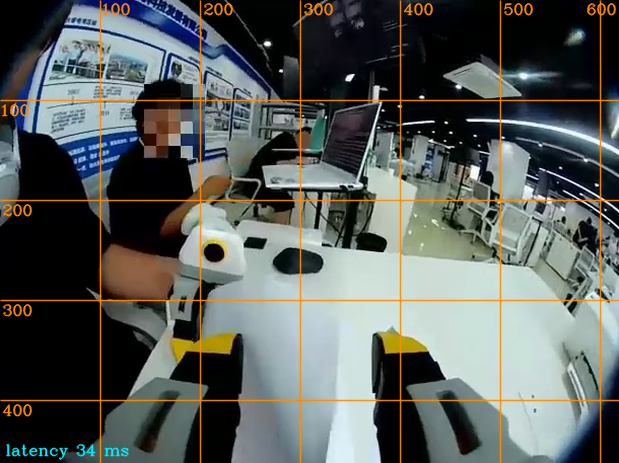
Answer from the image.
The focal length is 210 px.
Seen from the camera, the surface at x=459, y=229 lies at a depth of 3.29 m.
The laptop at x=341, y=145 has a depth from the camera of 0.69 m.
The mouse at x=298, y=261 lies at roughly 0.43 m from the camera.
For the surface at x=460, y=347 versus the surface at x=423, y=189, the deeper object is the surface at x=423, y=189.
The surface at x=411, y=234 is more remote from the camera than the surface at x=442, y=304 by 2.52 m.
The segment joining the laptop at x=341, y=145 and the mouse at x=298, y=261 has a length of 0.46 m.
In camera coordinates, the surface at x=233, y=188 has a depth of 1.99 m.
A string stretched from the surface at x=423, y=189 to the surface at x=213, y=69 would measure 5.03 m.
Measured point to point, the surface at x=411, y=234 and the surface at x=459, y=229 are 1.38 m apart.
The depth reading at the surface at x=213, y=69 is 1.93 m.
